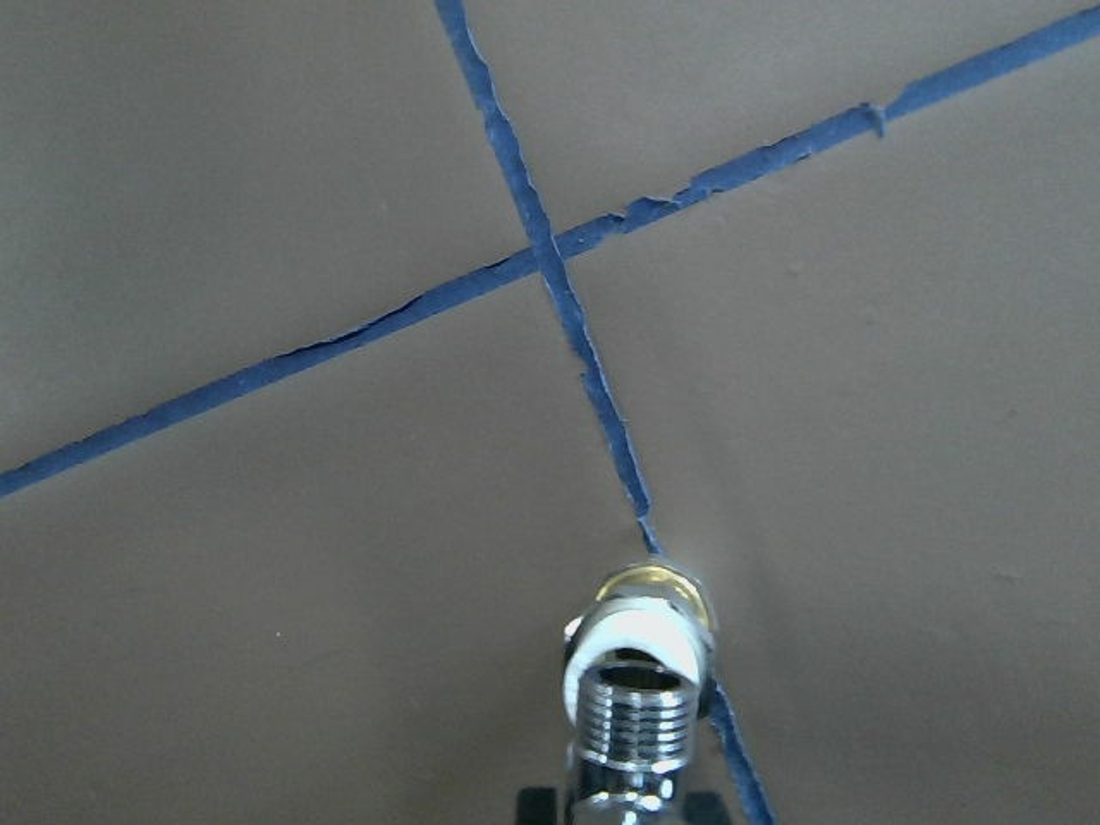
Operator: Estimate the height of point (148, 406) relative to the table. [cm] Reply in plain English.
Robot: Its height is 0.0 cm.
